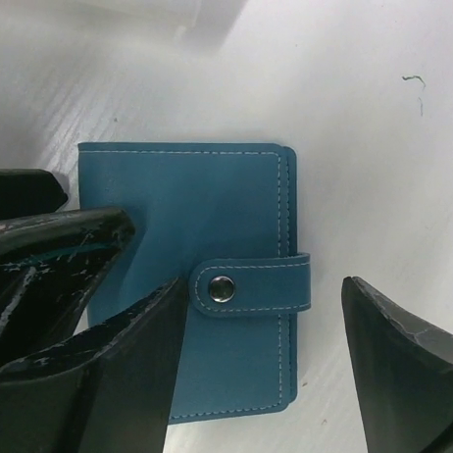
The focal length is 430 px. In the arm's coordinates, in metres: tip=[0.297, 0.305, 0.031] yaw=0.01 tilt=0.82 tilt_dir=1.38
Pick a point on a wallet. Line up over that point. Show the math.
Wallet: at (204, 195)
Spot straight below the gripper: (259, 281)
Gap right in the image ≈ -0.020 m
Gap up in the image ≈ 0.031 m
Image right, in the arm's axes = (cos(yaw), sin(yaw)) = (cos(0.01), sin(0.01)) = (1.000, 0.010)
Image up, in the arm's axes = (-sin(yaw), cos(yaw)) = (-0.010, 1.000)
Move = gap right × image right + gap up × image up = -0.020 × (1.000, 0.010) + 0.031 × (-0.010, 1.000) = (-0.020, 0.031) m
Target = tip + move = (0.297, 0.305) + (-0.020, 0.031) = (0.277, 0.336) m
Distance to move = √((-0.020)² + 0.031²) = 0.037 m
Lined up to begin with (within 0.02 m)? 0.037 ≥ 0.02, so no
